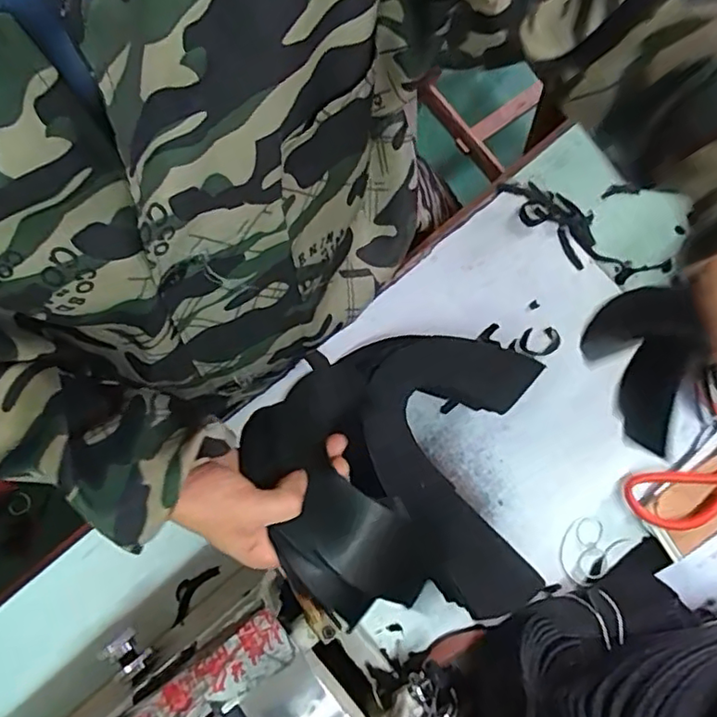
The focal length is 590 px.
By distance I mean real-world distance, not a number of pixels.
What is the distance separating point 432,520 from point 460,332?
0.624 ft

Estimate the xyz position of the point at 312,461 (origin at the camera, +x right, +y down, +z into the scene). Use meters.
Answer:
(-0.030, 0.068, 0.391)

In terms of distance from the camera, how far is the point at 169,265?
31.1 cm

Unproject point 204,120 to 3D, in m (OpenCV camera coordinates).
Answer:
(-0.067, -0.103, 0.256)

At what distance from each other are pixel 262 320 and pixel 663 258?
1.462 ft

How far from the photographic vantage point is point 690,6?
28.7 cm

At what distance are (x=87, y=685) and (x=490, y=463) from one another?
41.8 centimetres

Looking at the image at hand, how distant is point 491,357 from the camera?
568 millimetres

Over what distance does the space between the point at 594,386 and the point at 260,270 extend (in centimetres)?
37.8

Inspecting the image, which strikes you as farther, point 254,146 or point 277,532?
point 277,532

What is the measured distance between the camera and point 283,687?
40.6 centimetres

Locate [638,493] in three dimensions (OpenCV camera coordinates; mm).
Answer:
(272, 131, 574)

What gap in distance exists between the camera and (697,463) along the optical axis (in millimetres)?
573

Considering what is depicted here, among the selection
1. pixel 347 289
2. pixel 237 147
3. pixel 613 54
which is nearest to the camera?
pixel 237 147

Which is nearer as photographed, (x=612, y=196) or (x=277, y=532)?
(x=277, y=532)

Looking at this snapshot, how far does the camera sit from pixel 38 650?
541 mm

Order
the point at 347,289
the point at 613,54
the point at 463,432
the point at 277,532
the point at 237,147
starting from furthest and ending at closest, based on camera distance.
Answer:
the point at 463,432 > the point at 347,289 > the point at 277,532 > the point at 613,54 > the point at 237,147

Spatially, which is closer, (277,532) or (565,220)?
(277,532)

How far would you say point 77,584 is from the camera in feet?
1.792

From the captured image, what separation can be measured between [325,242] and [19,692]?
0.492 meters

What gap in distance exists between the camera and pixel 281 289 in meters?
0.390

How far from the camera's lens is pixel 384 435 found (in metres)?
0.525

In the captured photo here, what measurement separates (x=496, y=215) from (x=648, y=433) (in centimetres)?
28.7
